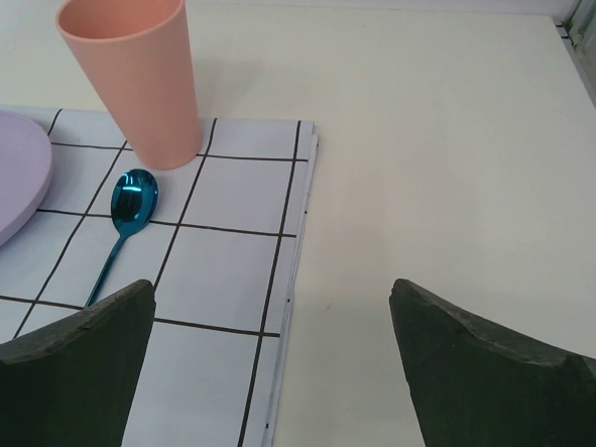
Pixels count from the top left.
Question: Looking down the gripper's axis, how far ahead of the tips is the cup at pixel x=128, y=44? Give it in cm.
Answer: 17.3 cm forward.

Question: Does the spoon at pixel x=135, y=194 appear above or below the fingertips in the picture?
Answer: The spoon at pixel x=135, y=194 appears above the fingertips in the picture.

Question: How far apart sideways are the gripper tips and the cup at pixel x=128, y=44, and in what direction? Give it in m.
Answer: 0.091 m left.

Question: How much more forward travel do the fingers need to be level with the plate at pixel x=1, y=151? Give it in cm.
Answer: Roughly 22.1 cm.

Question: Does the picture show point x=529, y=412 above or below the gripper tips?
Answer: Point x=529, y=412 appears below the gripper tips in the picture.

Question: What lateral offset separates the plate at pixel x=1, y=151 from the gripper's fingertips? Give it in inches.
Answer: 10.2 in left to line up with the plate at pixel x=1, y=151.

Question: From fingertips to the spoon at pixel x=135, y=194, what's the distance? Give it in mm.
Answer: roughly 198 mm

